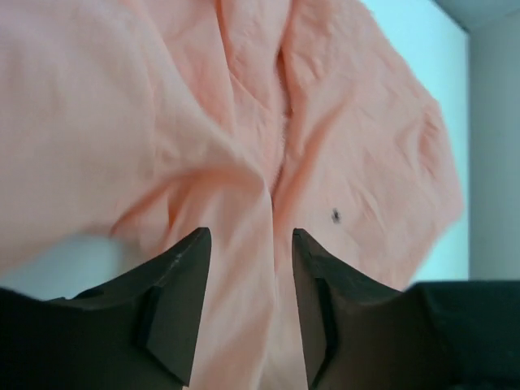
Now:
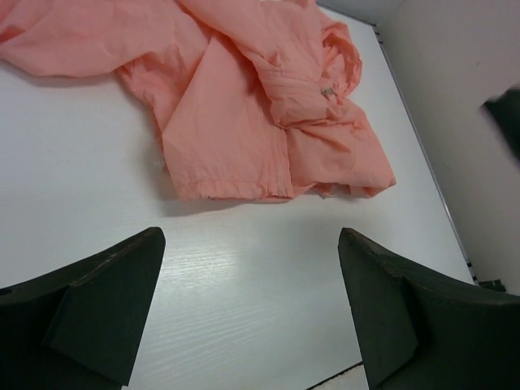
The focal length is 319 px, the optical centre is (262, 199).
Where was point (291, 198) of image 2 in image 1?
hidden
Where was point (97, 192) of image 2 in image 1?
hidden
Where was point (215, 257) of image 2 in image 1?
out of view
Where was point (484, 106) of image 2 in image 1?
moved
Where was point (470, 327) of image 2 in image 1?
on the gripper
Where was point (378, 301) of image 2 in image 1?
on the gripper
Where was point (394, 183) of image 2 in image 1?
hidden
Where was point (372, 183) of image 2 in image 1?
hidden
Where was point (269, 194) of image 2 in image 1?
hidden
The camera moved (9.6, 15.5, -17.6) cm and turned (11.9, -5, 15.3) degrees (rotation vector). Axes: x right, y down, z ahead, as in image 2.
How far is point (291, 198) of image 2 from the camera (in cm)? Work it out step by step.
Same point in image 1: hidden, so can't triangulate
Depth ≈ 45.9 cm
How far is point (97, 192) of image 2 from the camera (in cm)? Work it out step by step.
Same point in image 1: hidden, so can't triangulate
Depth ≈ 33.5 cm
